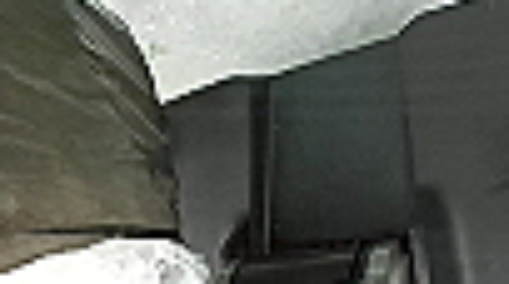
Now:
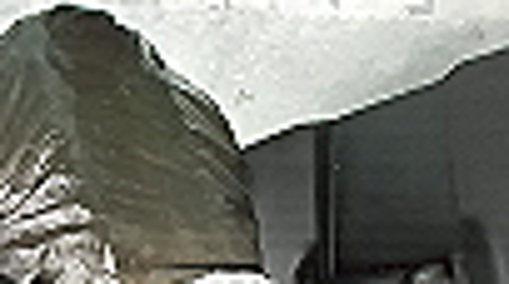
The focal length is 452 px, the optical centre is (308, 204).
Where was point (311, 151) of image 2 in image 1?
[246, 110]
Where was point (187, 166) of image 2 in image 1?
[79, 96]
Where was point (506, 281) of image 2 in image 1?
[466, 261]
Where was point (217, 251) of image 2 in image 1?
[118, 211]
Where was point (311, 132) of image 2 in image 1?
[246, 87]
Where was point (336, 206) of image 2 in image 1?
[273, 175]
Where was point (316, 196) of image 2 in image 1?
[250, 162]
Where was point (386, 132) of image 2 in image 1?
[333, 91]
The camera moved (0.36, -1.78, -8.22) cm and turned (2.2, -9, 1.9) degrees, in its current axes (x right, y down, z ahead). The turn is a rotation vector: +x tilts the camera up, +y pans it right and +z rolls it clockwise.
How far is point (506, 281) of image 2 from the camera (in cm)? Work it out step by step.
Match in image 1: (466, 261)
Lens distortion: small
Corrected for the turn = (466, 261) rotated by (-2.2, 9, -1.9) degrees = (555, 277)
Disparity in x = 555 - 506 = 49 px
Pixels from centre = 555 - 308 = 247 px
Depth = (focal length × move right - pixels from centre × move ahead) / disparity = (452 × 0.36 - 247 × (-8.22)) / 49 = (162.72 - (-2030.34)) / 49 = 2193.06 / 49 = 44.8 cm
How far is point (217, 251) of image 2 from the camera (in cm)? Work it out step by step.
Match in image 1: (118, 211)
Lens distortion: small
Corrected for the turn = (118, 211) rotated by (-2.2, 9, -1.9) degrees = (197, 232)
Disparity in x = 197 - 217 = -20 px
Pixels from centre = 197 - 308 = -111 px
Depth = (focal length × move right - pixels from centre × move ahead) / disparity = (452 × 0.36 - (-111) × (-8.22)) / (-20) = (162.72 - 912.42) / (-20) = -749.7 / (-20) = 37.5 cm
